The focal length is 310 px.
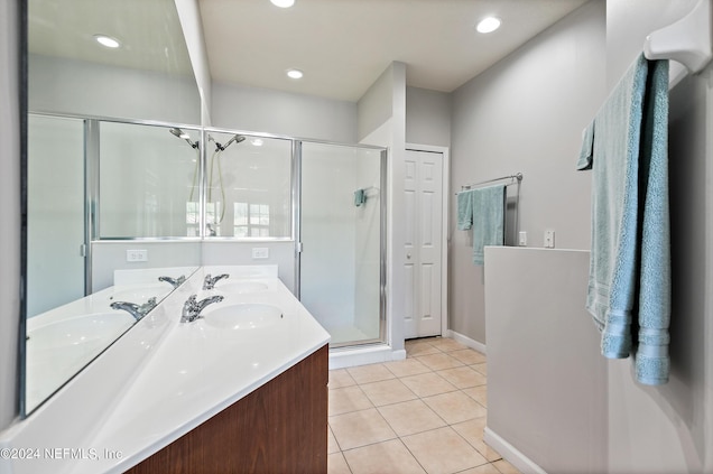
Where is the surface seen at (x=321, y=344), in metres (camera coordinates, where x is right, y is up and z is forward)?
(-0.11, -0.33, 0.94)

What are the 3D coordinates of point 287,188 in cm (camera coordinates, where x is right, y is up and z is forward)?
(-69, 48, 311)

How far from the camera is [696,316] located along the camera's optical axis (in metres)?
0.66

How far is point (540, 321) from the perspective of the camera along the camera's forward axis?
1377 mm

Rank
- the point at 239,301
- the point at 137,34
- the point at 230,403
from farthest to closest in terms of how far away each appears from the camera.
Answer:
the point at 239,301 > the point at 137,34 > the point at 230,403

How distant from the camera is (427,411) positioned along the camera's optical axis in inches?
78.9

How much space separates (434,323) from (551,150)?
204 centimetres

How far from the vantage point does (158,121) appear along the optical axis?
3.75ft

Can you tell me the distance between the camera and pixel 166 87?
124 centimetres

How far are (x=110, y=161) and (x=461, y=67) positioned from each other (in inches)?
118

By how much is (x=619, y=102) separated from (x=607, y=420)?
1073 mm

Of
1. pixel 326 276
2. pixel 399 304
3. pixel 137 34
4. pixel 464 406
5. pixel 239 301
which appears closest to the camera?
pixel 137 34

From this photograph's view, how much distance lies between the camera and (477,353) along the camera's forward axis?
2980mm

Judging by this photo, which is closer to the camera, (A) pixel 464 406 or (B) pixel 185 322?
(B) pixel 185 322

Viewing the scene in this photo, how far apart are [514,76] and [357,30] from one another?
138 cm

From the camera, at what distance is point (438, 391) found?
227cm

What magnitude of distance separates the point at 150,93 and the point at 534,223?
2549 mm

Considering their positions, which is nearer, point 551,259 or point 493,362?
point 551,259

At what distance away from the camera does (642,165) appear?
0.76m

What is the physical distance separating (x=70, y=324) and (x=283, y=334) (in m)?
0.57

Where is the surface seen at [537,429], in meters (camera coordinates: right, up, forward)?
(0.82, -0.87, 1.40)

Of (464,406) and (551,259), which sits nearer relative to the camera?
(551,259)

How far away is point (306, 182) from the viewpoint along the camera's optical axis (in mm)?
3309
